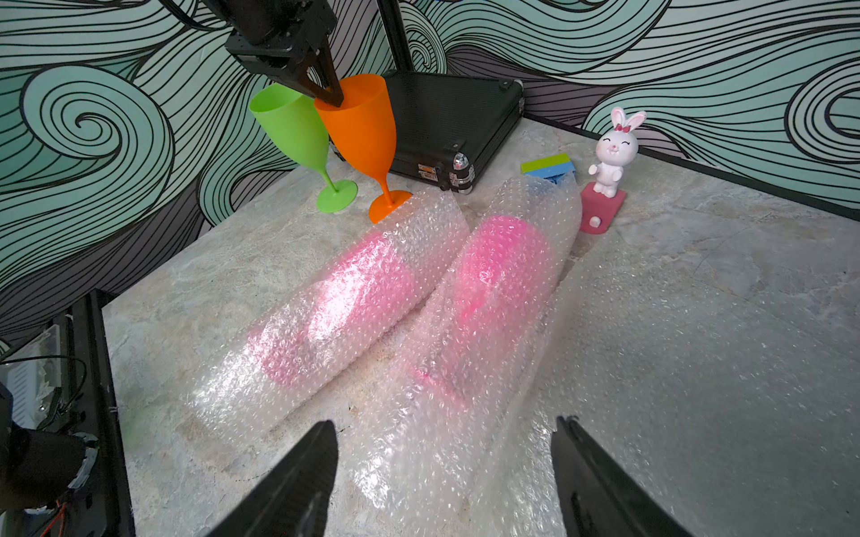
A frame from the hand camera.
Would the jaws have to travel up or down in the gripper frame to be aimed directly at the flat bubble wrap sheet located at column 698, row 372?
down
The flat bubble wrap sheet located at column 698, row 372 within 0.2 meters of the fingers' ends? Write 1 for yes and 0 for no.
0
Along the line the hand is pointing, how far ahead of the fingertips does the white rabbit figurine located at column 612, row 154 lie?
30.1 centimeters
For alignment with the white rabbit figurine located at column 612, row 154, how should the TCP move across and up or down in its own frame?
right: 20.0 centimeters, then up: 4.1 centimeters
